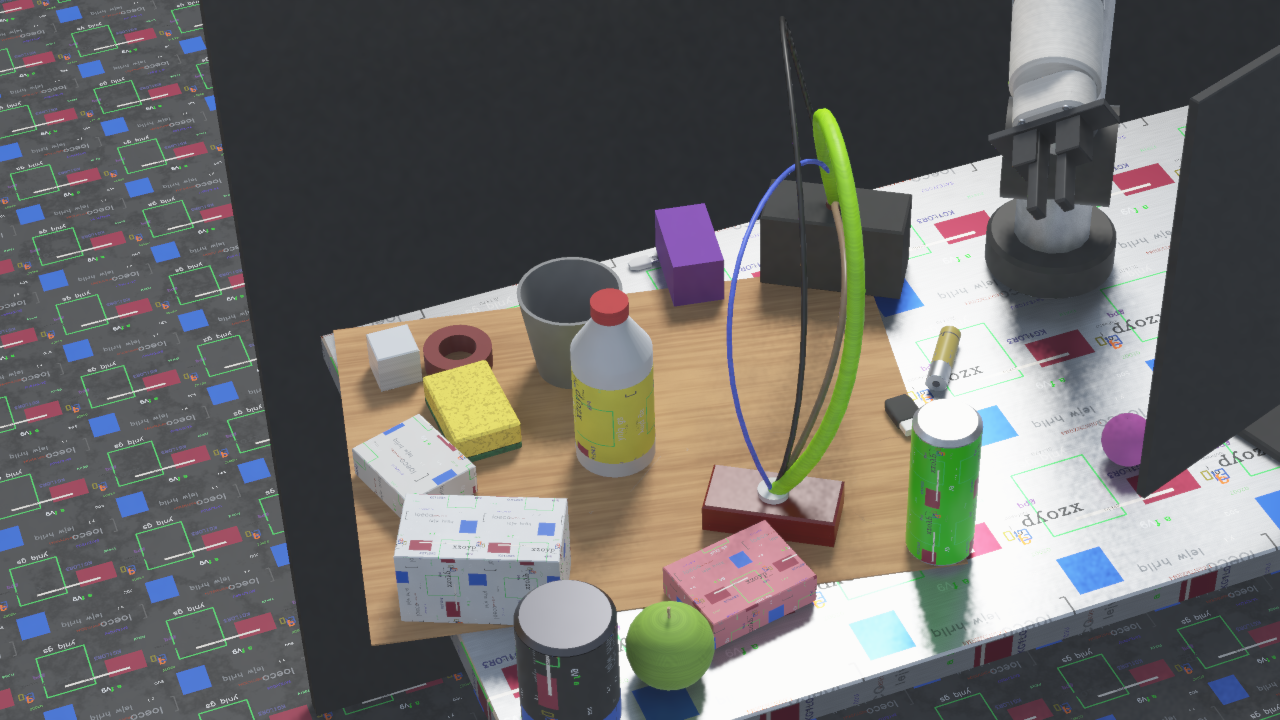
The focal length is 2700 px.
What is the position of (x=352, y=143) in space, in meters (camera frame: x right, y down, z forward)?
(-0.271, -0.204, 2.547)

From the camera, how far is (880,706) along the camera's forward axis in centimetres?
301.8

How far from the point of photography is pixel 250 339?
3512 mm

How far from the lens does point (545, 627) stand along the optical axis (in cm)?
190.5

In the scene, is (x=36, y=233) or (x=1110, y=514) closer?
(x=1110, y=514)

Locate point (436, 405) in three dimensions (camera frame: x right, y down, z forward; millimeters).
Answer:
(-166, 37, 2202)

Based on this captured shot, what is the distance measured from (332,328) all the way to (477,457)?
53.6 cm

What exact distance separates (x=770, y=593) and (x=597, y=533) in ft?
0.542

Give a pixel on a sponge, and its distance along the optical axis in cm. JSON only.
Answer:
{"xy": [472, 411], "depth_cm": 219.2}

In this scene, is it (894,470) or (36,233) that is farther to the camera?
(36,233)

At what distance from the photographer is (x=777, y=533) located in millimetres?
2107

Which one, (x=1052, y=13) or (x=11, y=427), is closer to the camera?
(x=1052, y=13)

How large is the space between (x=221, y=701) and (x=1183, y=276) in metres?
1.514

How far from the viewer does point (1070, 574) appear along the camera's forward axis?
6.827 feet

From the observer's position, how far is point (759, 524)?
2.088 metres

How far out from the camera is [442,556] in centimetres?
201.1

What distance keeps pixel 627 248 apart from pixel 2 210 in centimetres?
130.4

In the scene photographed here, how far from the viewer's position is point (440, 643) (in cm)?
302.9
